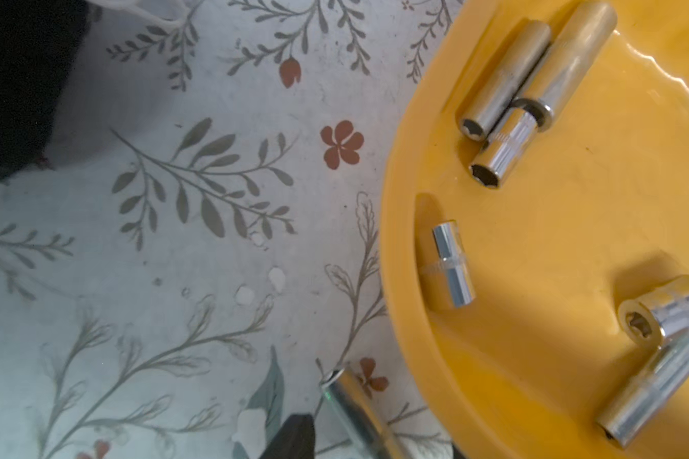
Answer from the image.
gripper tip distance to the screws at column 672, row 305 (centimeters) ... 10.6
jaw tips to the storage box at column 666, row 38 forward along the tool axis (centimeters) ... 7.6
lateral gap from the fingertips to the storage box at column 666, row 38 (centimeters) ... right 9.9
